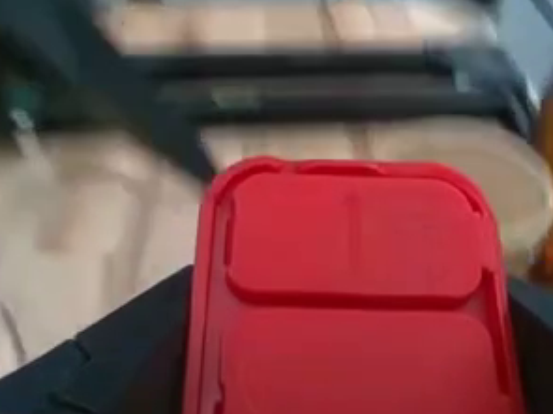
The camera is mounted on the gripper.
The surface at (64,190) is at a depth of 0.36 metres.
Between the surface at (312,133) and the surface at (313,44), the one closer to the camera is the surface at (312,133).
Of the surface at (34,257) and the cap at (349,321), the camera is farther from the surface at (34,257).
